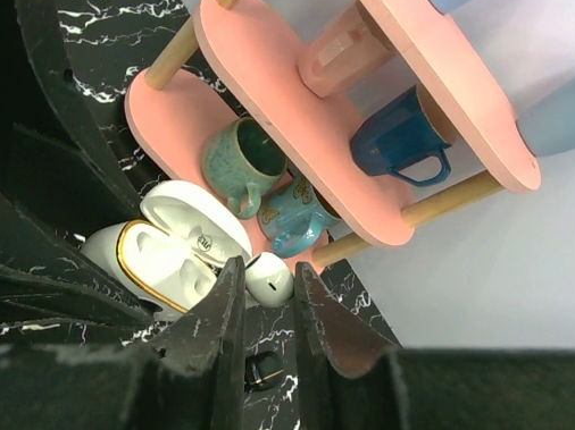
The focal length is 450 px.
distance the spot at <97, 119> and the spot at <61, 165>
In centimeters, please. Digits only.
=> 47.3
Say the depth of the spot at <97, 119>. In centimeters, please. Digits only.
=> 55.9
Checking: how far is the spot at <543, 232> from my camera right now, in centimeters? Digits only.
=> 61.3
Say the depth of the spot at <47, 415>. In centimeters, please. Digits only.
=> 3.1
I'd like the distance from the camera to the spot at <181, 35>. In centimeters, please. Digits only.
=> 53.8
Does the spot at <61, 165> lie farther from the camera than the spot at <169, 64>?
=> no
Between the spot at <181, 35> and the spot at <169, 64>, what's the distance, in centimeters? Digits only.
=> 4.8
